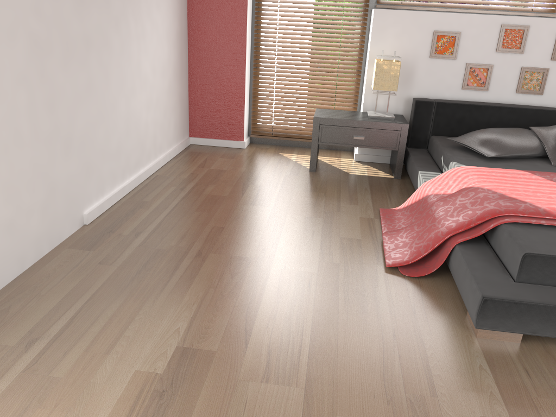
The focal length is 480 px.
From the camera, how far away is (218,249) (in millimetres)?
2401

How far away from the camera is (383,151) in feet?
13.3

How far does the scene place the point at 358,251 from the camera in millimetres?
2460

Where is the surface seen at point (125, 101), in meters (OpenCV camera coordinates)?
(-0.93, -0.65, 2.96)

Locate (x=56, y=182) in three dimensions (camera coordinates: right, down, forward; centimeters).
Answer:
(-105, -12, 228)

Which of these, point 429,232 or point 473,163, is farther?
point 473,163

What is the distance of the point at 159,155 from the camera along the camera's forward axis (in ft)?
11.9

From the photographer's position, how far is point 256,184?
133 inches

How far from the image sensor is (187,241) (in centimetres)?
247

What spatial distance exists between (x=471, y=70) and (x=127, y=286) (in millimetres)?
3076

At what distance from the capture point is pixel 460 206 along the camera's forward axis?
2343 millimetres

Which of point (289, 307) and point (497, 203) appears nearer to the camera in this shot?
point (289, 307)

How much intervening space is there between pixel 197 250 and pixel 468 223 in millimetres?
1283

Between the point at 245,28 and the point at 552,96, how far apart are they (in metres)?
2.48

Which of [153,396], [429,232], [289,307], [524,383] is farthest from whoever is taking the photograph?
[429,232]

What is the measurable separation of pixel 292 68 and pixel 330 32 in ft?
1.40

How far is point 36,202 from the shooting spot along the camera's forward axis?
2145 mm

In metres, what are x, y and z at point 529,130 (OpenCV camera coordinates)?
(1.77, -0.55, 3.39)

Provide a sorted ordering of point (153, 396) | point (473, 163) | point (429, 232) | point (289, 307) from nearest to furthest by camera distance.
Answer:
1. point (153, 396)
2. point (289, 307)
3. point (429, 232)
4. point (473, 163)

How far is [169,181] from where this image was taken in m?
3.34

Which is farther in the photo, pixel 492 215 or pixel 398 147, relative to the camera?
pixel 398 147

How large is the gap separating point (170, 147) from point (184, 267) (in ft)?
6.15

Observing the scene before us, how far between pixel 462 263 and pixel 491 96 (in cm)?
228
